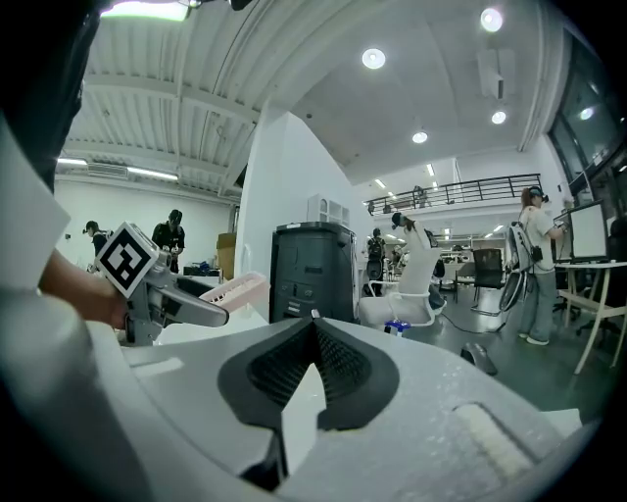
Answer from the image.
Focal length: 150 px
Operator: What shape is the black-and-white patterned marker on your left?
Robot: Square
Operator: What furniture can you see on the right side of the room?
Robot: Chairs and a table
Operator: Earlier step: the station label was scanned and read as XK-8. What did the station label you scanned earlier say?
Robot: The station label read XK-8.
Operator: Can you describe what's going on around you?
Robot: I'm in a large, bright indoor workspace with white walls, ceiling lights and a railed upper level. Several people are standing around the room, some wearing gear on their heads, with chairs and tables nearby. A gripper is in the foreground, and an arm is reaching in on the left beside a black-and-white square marker.
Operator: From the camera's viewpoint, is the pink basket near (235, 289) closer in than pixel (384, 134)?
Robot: yes
